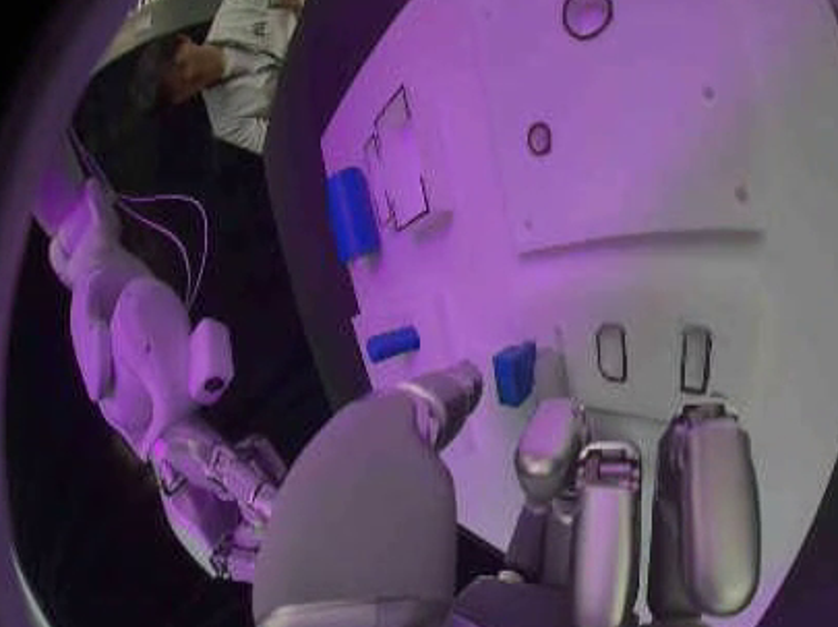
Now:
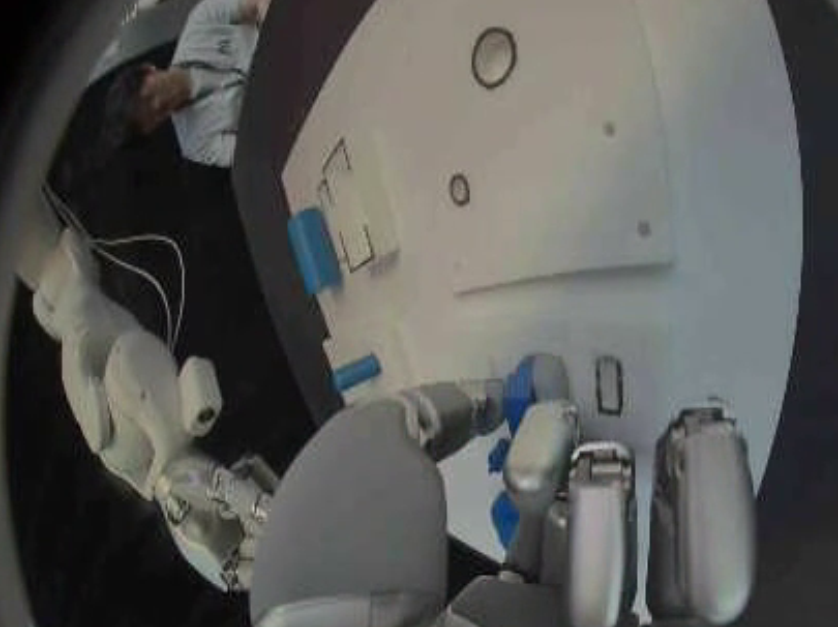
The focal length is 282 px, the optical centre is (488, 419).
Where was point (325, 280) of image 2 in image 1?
[361, 247]
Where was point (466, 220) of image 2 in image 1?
[543, 173]
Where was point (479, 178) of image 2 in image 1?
[562, 129]
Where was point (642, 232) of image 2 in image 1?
[739, 198]
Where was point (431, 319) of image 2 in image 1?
[487, 286]
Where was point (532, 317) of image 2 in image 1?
[612, 283]
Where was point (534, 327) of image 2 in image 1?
[614, 294]
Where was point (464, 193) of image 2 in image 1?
[545, 143]
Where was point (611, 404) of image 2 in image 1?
[695, 382]
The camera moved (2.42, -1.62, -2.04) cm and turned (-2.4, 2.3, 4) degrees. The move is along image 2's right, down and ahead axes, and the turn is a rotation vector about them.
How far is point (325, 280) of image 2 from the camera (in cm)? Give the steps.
Same point in image 1: (361, 247)
Lens distortion: too large to triangulate
Depth ≈ 19.6 cm
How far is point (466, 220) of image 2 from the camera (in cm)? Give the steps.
Same point in image 1: (543, 173)
Lens distortion: too large to triangulate
Depth ≈ 12.0 cm
